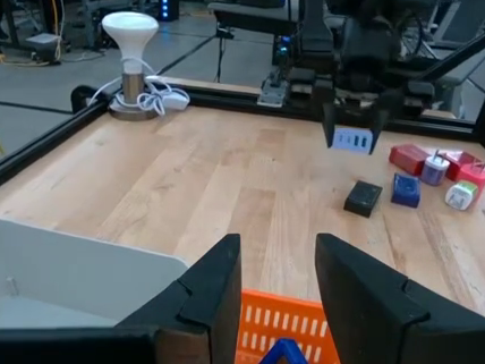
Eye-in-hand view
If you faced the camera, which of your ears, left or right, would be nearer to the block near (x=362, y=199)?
left
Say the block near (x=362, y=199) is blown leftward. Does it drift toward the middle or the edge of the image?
the middle
